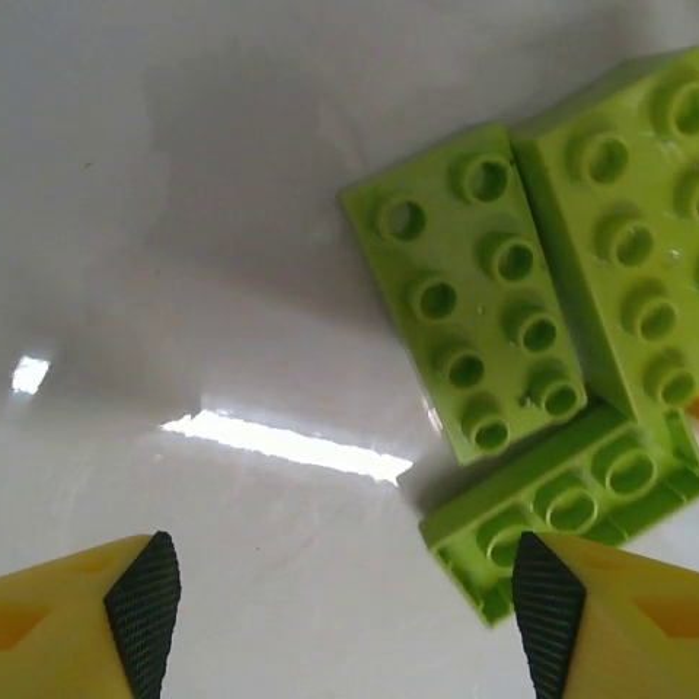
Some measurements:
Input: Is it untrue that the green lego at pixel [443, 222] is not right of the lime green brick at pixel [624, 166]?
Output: no
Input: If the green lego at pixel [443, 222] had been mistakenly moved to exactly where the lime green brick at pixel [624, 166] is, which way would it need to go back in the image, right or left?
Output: left
